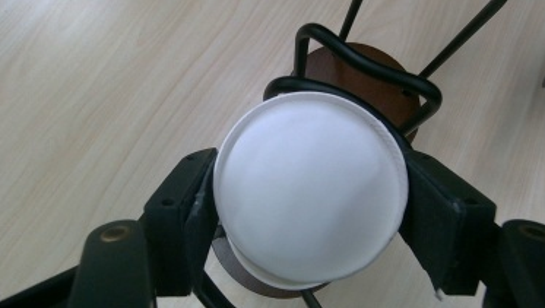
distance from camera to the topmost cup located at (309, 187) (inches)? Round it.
That's 3 inches.
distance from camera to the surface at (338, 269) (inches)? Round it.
That's 3 inches.
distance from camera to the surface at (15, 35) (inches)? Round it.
That's 11 inches.
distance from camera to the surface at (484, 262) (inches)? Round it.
That's 3 inches.
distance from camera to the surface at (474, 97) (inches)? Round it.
That's 10 inches.
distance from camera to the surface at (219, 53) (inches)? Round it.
That's 10 inches.
